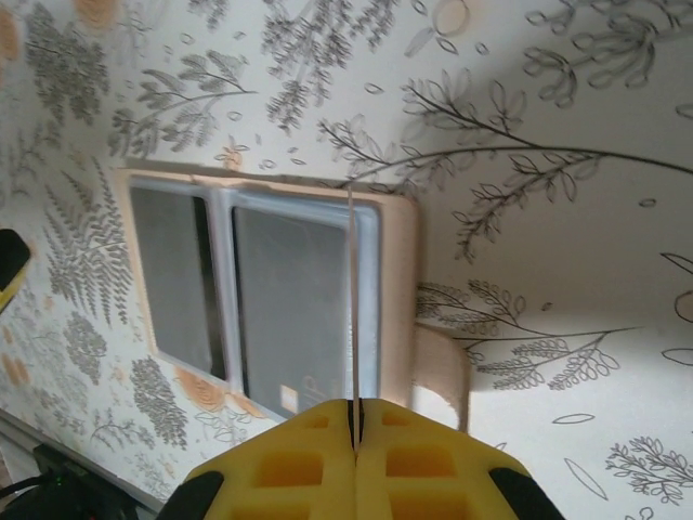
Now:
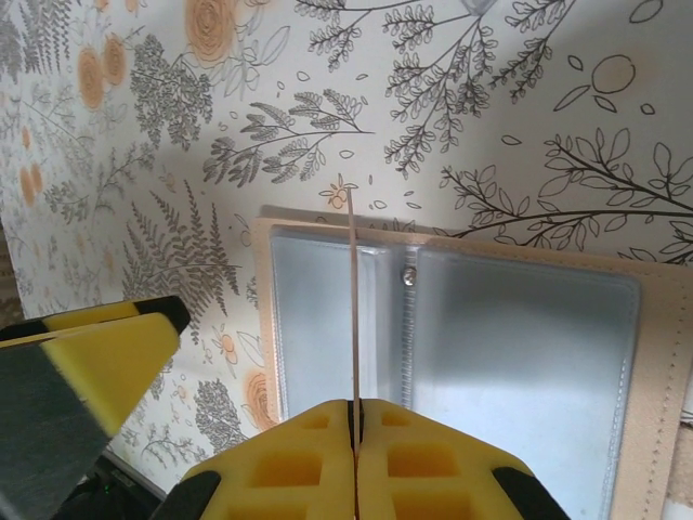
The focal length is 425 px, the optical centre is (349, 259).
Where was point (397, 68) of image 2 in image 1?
[268, 24]
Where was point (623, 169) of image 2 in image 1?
[467, 108]
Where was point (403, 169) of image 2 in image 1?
[285, 126]
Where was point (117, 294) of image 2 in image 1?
[45, 282]
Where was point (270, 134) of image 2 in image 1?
[164, 102]
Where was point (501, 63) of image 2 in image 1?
[357, 11]
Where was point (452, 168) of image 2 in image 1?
[326, 121]
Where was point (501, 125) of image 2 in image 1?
[363, 74]
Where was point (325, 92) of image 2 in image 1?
[208, 53]
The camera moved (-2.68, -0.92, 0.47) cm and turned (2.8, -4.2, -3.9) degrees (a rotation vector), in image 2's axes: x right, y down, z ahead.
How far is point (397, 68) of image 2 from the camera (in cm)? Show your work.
Match in image 1: (268, 24)
Lens distortion: small
Corrected for the turn = (268, 24) rotated by (-2.8, 4.2, 3.9) degrees = (316, 49)
Shift in x = 316 − 397 = -81 px
Pixels from centre = 316 − 349 = -33 px
Depth = (focal length × move right − pixels from centre × move ahead) / shift = (425 × (-2.68) − (-33) × 0.47) / (-81) = (-1139 − (-15.51)) / (-81) = -1123.49 / (-81) = 13.9 cm
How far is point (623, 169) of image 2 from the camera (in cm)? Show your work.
Match in image 1: (467, 108)
Lens distortion: small
Corrected for the turn = (467, 108) rotated by (-2.8, 4.2, 3.9) degrees = (509, 137)
Shift in x = 509 − 623 = -114 px
Pixels from centre = 509 − 349 = 160 px
Depth = (focal length × move right − pixels from centre × move ahead) / shift = (425 × (-2.68) − 160 × 0.47) / (-114) = (-1139 − 75.2) / (-114) = -1214.2 / (-114) = 10.7 cm
